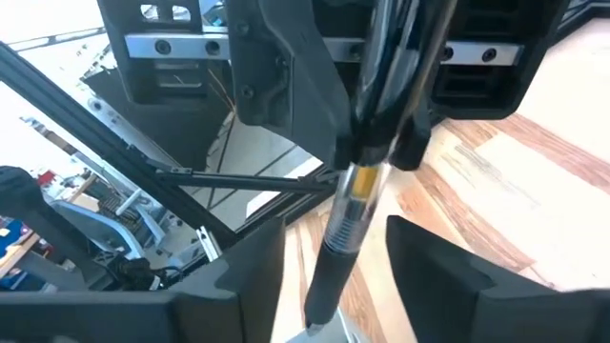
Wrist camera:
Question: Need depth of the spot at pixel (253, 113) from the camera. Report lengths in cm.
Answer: Around 13.0 centimeters

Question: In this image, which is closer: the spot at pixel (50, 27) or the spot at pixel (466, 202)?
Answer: The spot at pixel (466, 202)

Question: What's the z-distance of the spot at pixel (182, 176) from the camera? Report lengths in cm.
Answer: Around 52.6 centimeters

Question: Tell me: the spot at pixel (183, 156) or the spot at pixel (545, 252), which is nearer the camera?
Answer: The spot at pixel (545, 252)

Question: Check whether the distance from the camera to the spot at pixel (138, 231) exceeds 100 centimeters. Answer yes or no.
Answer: Yes

